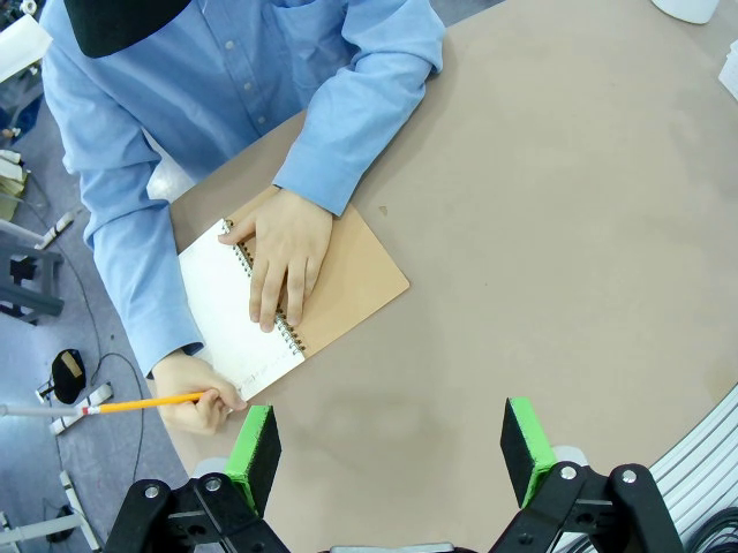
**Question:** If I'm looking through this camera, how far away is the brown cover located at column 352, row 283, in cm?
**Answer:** The camera is 45.6 cm from the brown cover located at column 352, row 283.

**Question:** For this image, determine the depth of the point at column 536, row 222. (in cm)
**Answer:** 42.8 cm or so.

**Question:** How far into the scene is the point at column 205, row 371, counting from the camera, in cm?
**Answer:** Estimated at 42.1 cm.

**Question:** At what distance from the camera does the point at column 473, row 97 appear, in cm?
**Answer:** 47.4 cm, roughly.

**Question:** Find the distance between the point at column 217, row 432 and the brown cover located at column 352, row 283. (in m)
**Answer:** About 0.242 m, straight-line.

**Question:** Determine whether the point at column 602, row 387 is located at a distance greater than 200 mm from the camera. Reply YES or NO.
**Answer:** YES

